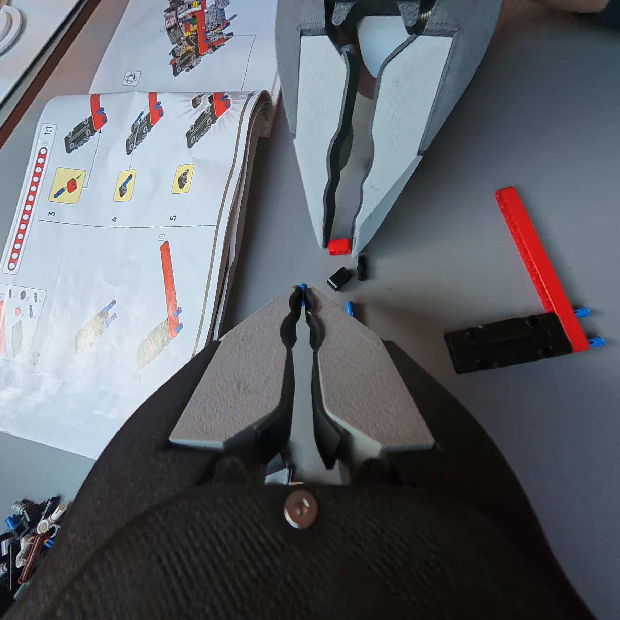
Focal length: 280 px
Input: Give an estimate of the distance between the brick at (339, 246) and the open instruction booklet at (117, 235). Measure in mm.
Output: Roughly 162 mm.
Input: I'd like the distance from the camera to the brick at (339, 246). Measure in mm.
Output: Roughly 180 mm.
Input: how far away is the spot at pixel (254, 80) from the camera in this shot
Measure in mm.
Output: Roughly 235 mm.
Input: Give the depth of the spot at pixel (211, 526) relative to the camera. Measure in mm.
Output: Roughly 47 mm.
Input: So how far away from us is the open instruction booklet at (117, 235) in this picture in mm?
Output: Roughly 201 mm.
